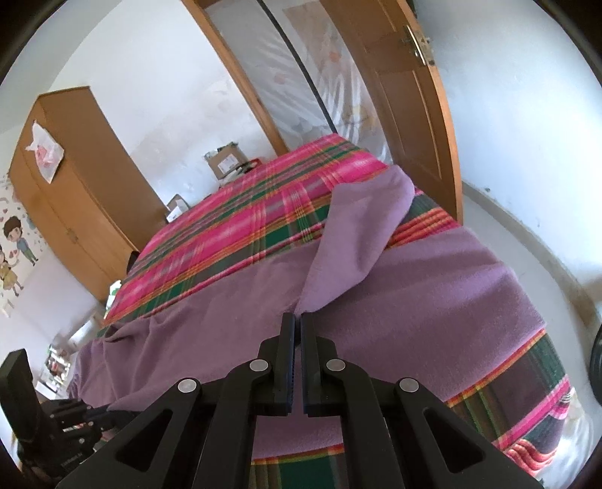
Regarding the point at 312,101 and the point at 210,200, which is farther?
the point at 312,101

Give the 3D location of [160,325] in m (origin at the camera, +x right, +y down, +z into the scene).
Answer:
(-0.184, 0.088, 0.256)

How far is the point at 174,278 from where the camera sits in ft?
1.295

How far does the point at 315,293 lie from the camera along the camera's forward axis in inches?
6.54

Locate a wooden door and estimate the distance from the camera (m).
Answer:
[406, 113], 0.990 m

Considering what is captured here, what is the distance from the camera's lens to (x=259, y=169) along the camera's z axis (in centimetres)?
66.6

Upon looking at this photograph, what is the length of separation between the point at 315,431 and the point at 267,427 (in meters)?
0.037

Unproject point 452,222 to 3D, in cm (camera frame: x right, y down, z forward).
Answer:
(15.5, -3.7, 19.9)

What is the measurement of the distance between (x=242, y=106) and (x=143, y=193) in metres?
0.918

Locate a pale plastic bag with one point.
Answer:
[43,154]

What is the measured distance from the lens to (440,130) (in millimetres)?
747

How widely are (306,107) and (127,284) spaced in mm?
1653

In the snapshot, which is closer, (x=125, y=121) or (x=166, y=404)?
(x=166, y=404)

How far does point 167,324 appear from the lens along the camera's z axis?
250 mm

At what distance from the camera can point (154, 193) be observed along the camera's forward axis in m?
1.467

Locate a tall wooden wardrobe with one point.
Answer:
(75, 188)

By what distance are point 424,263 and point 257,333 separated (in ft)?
0.482

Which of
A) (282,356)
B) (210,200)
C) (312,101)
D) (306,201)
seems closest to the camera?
(282,356)

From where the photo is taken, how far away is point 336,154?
1.532ft

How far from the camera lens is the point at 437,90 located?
59.1cm
